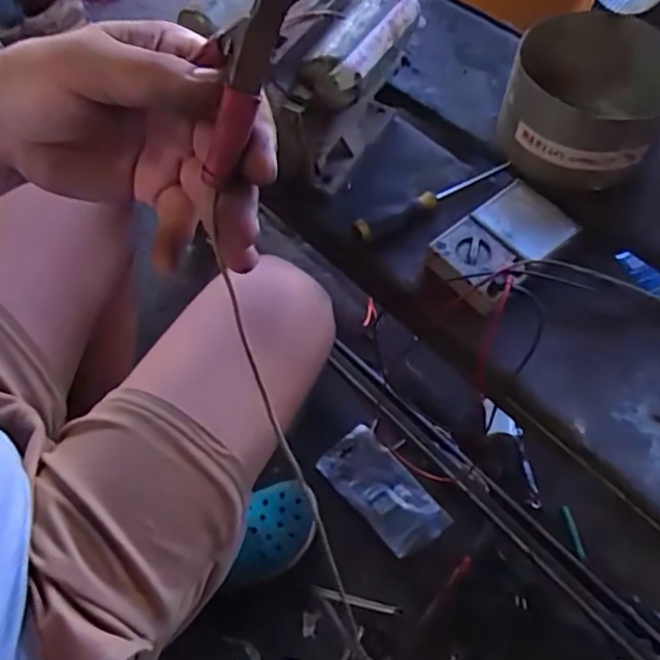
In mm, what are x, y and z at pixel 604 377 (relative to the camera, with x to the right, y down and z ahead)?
(256, 44, 573)

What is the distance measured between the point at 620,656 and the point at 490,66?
760 mm

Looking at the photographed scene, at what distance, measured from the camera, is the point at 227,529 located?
1.634ft

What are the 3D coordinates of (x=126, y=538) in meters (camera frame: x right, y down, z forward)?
(-0.148, 0.152, 0.447)

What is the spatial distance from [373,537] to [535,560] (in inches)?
8.51

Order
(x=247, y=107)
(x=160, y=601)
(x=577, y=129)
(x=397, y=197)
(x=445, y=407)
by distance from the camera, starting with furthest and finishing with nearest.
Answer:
(x=445, y=407) > (x=397, y=197) > (x=577, y=129) > (x=160, y=601) > (x=247, y=107)

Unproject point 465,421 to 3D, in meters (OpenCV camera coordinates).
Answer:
(0.210, 0.141, 0.951)

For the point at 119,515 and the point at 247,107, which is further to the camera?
the point at 119,515

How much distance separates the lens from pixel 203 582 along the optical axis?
508 mm

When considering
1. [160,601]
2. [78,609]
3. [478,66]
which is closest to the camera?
[78,609]

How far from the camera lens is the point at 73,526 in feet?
1.450

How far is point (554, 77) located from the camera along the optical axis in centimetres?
73.1

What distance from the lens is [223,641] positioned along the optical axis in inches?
31.88

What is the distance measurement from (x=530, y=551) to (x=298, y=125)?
0.595m

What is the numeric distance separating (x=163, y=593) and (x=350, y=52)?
1.604 ft

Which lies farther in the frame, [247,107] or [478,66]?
[478,66]

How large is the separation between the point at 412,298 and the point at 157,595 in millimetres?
359

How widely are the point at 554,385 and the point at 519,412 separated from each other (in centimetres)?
4.1

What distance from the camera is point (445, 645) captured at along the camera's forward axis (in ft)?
2.588

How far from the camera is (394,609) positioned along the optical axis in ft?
2.644

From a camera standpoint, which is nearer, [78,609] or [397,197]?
[78,609]

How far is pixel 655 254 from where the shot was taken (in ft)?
2.081

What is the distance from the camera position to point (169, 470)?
0.463 m
